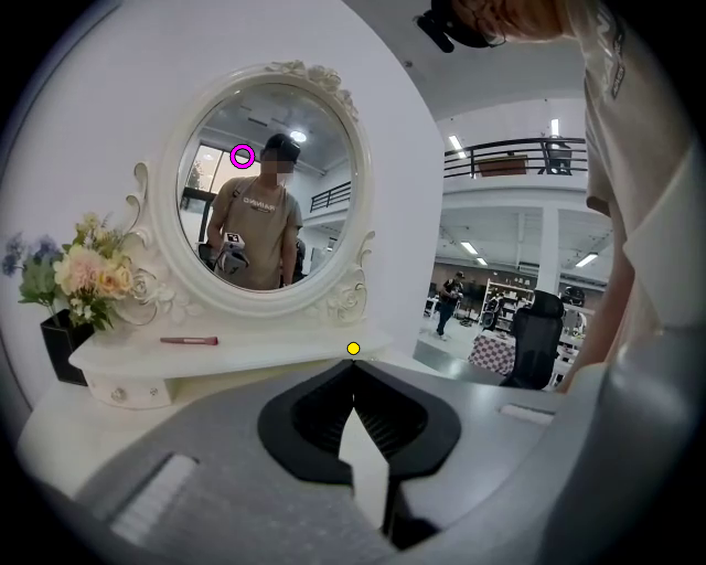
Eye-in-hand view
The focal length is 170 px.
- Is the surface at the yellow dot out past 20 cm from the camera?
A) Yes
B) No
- A)
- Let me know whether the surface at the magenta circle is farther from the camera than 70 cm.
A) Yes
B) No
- B)
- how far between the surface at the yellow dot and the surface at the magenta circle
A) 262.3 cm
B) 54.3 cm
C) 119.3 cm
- B)
